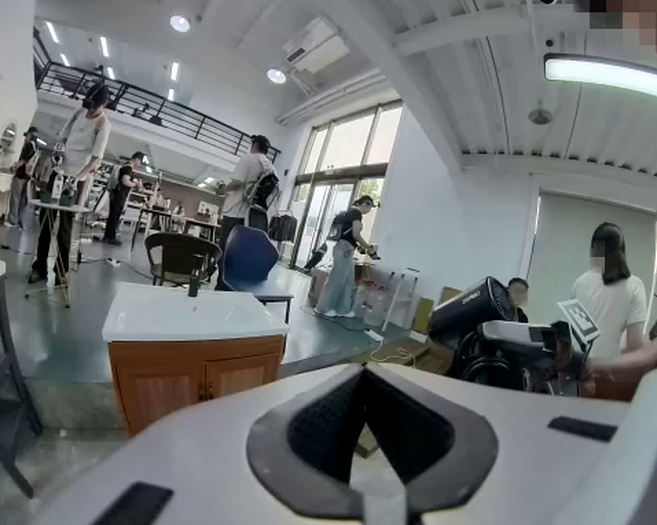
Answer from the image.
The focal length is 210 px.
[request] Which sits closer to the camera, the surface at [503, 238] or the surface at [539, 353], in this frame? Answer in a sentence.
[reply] Looking at the surface at [503, 238] and the surface at [539, 353], the camera sits closer to the surface at [539, 353].
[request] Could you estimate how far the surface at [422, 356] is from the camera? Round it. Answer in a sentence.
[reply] The surface at [422, 356] is at a depth of 211 cm.
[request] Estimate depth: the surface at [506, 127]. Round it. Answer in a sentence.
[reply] From the lens, the surface at [506, 127] is about 149 cm away.
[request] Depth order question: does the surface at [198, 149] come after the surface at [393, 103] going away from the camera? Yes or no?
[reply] Yes.
